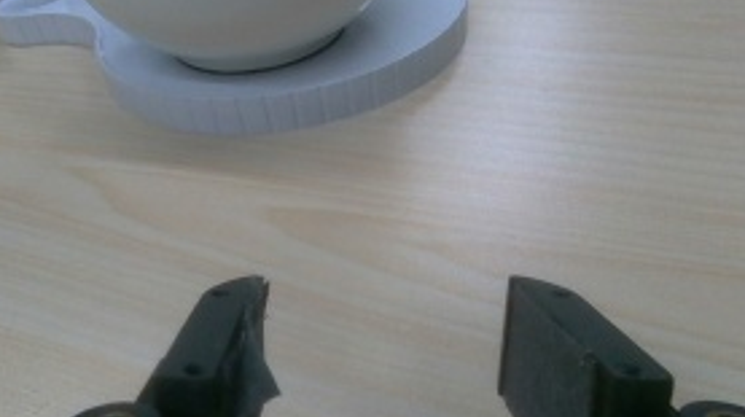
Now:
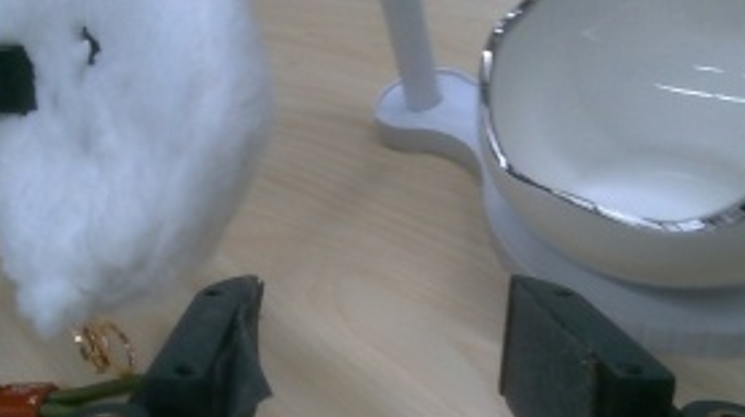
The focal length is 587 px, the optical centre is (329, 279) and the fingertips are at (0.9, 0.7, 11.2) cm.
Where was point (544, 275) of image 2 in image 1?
[163, 91]
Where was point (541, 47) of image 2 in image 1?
out of view
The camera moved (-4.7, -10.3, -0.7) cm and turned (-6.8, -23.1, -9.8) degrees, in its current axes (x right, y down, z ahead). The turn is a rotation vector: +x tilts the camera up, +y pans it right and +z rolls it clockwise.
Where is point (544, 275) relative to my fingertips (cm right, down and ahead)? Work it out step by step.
In image 1: (163, 91)
Lens distortion: small
With the camera's turn undone = (163, 91) rotated by (6.8, 23.1, 9.8) degrees = (443, 9)
Shift in y = 9 - 275 = -266 px
Pixels from centre = 9 - 279 = -270 px
Depth = (focal length · move down - pixels from centre · move ahead) / shift = (587 · (-10.3) - (-270) · (-0.7)) / (-266) = (-6046.1 - 189) / (-266) = -6235.1 / (-266) = 23.4 cm
Right of the camera = (x - centre x) · depth / focal length = (544 - 329) · 23.4 / 587 = 8.6 cm
Down from the camera = (y - centre y) · depth / focal length = (275 - 279) · 23.4 / 587 = -0.2 cm
Offset = (right, down, depth) - fingertips = (8.6, -0.2, 23.4) - (0.9, 0.7, 11.2) = (7.7, -0.9, 12.2) cm
Would closing now pinch that exact spot? no
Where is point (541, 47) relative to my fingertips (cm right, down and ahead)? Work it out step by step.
In image 1: out of view, so can't triangulate
Estimated depth ≈ 22.3 cm
Right of the camera = (x - centre x) · depth / focal length = (541 - 329) · 22.3 / 587 = 8.1 cm
Down from the camera = (y - centre y) · depth / focal length = (47 - 279) · 22.3 / 587 = -8.8 cm
Offset = (right, down, depth) - fingertips = (8.1, -8.8, 22.3) - (0.9, 0.7, 11.2) = (7.2, -9.5, 11.1) cm
Would closing now pinch that exact spot? no
